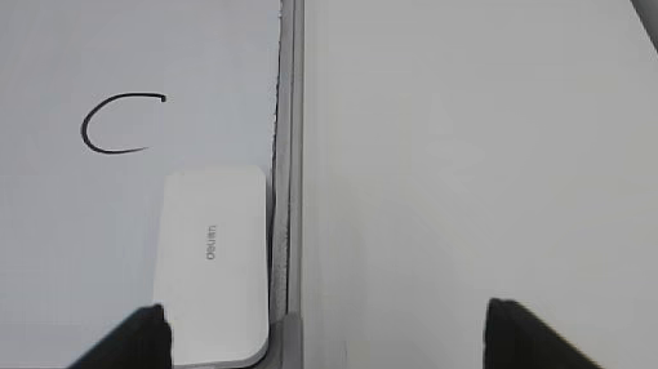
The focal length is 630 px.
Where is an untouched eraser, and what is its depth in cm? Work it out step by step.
Location: (217, 266)
Edges: (155, 268), (269, 269)
Apparent span = sqrt((269 - 155)**2 + (269 - 268)**2) = 114 px
True span ~ 6.5 cm
Depth = focal length * true span / apparent span = 630 * 6.5 / 114 = 35.9 cm
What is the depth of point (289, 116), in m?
0.448
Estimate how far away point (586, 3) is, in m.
0.547
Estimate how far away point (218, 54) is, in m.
0.489
